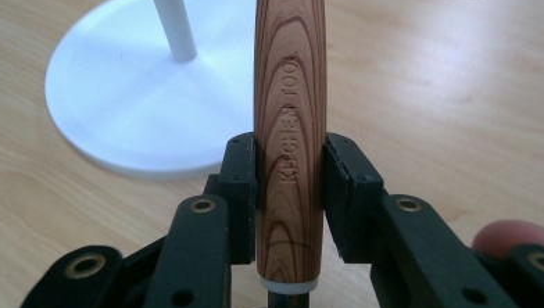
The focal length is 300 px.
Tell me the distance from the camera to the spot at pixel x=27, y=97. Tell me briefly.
The depth is 0.228 m.
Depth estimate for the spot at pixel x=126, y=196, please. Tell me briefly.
The spot at pixel x=126, y=196 sits about 0.189 m away.
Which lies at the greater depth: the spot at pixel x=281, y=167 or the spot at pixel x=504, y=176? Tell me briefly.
The spot at pixel x=504, y=176 is farther.
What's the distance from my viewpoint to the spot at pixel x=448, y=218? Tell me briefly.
The depth is 0.185 m.
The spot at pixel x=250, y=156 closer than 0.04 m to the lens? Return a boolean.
false
